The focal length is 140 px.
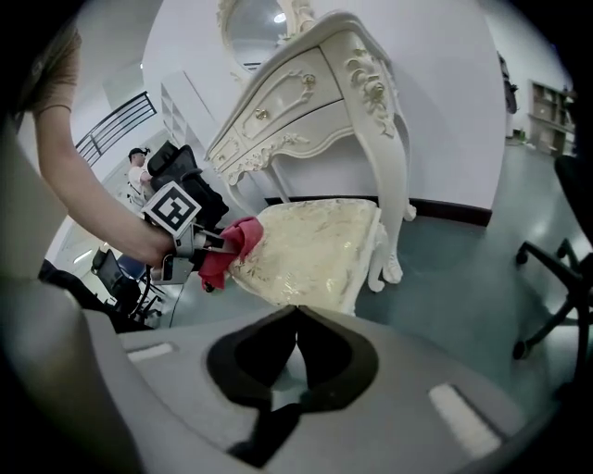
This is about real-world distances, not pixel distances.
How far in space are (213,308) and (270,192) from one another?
1.25m

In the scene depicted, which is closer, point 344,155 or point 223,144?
point 223,144

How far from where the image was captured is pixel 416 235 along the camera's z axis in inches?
22.35

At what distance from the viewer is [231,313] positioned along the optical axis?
2.568ft

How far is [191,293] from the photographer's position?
1.11 m

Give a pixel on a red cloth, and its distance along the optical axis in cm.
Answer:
(243, 237), 29.0 cm

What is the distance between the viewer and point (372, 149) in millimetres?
237

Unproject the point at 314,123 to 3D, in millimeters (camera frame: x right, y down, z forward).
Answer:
(35, -249, 260)

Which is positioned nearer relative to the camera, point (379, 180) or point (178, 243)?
point (178, 243)

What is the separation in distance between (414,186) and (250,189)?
1.53 metres

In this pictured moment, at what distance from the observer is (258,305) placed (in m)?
0.76

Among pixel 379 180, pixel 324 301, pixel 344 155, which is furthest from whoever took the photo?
pixel 344 155

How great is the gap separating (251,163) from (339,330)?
0.62m

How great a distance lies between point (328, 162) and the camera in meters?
0.80

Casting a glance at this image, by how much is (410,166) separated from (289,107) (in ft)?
1.73

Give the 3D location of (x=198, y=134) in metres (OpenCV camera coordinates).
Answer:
(-0.994, -1.004, 1.031)

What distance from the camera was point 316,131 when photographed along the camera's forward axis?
274mm

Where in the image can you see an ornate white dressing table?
(315,93)

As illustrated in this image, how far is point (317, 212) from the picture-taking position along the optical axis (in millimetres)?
288
